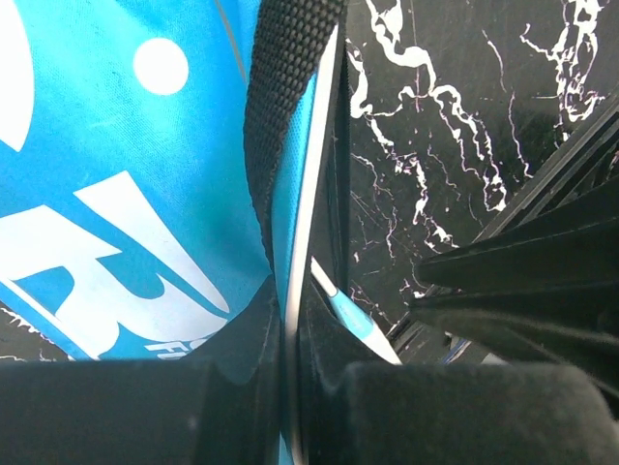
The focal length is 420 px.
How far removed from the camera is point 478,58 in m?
0.288

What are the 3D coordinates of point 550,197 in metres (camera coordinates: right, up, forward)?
(0.226, 0.033, 0.398)

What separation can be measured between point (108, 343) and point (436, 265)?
0.191 m

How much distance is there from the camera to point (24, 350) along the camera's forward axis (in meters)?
0.214

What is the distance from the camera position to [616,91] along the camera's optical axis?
0.382m

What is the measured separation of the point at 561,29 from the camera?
0.317 meters

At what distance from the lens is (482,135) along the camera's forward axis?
320 mm

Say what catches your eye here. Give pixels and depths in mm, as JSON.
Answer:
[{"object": "blue bag", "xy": [69, 184], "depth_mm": 202}, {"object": "black strap", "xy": [286, 97], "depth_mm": 99}]

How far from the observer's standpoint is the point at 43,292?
0.217 metres

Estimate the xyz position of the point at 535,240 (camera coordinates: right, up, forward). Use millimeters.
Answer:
(76, -3, 143)

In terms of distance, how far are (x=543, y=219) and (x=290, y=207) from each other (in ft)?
0.304

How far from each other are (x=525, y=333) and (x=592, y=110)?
1.049 feet

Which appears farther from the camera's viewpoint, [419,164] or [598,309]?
[419,164]

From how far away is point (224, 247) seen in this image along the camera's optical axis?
25.2 centimetres

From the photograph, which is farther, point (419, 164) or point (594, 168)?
point (594, 168)

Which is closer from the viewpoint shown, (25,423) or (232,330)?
(25,423)

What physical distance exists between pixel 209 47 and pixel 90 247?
119mm

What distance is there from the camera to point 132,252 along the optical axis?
22.8 cm
